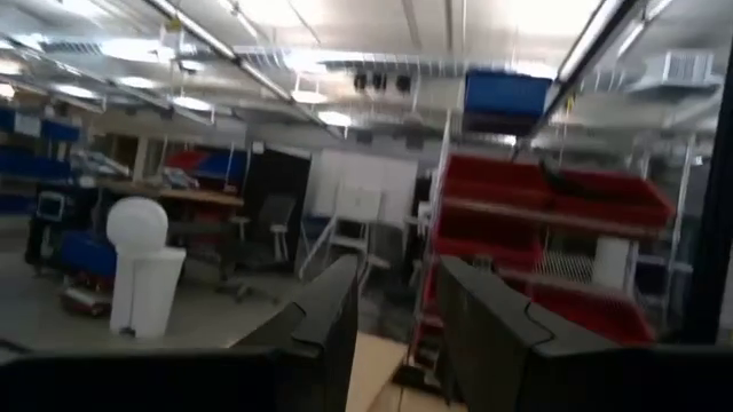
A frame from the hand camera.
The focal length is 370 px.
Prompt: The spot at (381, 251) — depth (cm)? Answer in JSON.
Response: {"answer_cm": 351.1}

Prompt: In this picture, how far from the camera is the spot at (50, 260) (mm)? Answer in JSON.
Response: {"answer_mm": 3172}

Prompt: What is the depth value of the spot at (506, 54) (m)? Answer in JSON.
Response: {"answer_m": 3.256}

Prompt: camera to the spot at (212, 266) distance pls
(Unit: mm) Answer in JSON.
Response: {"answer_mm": 4078}

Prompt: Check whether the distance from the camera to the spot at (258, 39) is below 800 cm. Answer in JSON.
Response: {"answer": true}

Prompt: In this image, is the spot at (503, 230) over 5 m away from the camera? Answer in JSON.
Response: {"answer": false}

